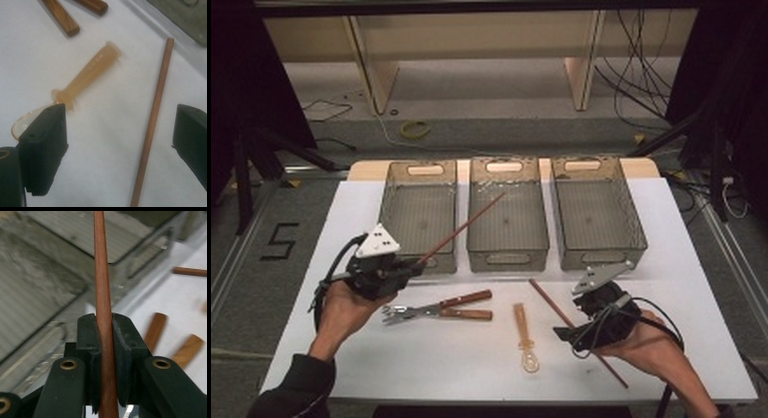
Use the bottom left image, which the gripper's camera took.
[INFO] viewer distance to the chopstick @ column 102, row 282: 12cm
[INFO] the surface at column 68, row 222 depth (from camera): 35cm
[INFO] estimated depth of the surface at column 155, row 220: 30cm
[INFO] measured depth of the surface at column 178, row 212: 24cm
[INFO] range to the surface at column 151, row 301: 26cm
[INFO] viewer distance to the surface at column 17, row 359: 14cm
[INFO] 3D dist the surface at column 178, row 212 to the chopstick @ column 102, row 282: 17cm
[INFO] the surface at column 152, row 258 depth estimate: 26cm
